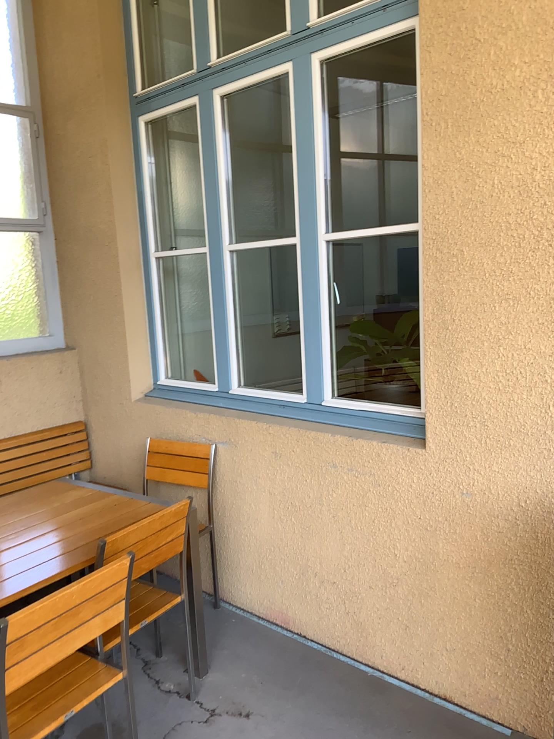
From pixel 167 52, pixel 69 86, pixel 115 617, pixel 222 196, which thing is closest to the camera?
pixel 115 617

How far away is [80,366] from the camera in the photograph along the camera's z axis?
3.91m

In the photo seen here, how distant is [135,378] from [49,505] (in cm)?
107

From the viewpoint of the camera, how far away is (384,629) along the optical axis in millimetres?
2543

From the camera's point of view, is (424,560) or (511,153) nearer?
(511,153)

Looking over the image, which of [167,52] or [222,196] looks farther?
[167,52]

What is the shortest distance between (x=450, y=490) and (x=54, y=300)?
270 centimetres

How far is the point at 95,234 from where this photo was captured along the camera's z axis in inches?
140

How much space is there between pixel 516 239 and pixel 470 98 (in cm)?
49

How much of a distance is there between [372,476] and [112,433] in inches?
74.0

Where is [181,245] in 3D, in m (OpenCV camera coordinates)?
(-0.61, -0.75, 3.97)

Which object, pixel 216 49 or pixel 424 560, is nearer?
pixel 424 560

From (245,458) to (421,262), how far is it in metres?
1.30

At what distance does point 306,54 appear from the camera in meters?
2.59

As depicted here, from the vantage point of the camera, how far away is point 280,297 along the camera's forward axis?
15.1 feet

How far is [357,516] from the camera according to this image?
2559 millimetres

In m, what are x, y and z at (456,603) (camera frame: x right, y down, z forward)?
(0.67, 0.90, 2.30)

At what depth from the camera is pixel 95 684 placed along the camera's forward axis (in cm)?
185

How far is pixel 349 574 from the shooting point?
263 cm

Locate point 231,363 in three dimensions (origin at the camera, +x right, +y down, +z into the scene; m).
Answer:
(-0.24, 0.01, 3.22)

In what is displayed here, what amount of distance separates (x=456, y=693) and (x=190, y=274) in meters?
2.78

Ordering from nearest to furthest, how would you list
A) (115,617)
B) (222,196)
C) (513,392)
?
1. (115,617)
2. (513,392)
3. (222,196)

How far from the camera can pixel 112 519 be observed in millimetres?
2420
